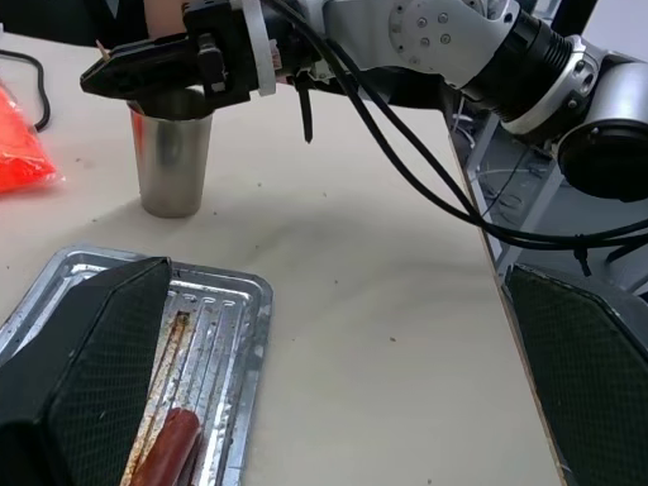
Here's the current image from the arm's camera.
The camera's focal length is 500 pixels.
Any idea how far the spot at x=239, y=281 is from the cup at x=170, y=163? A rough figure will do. roughly 10 centimeters
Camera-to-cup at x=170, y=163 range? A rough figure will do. Roughly 34 centimeters.
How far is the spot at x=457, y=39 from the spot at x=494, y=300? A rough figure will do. My estimate is 18 centimeters.
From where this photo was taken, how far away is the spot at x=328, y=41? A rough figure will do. 30 centimeters, roughly.
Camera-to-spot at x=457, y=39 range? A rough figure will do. The spot at x=457, y=39 sits about 29 centimeters away.
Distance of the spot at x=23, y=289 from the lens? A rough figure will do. Roughly 28 centimeters.
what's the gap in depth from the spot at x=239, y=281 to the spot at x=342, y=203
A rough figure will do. Roughly 12 centimeters farther from the camera.
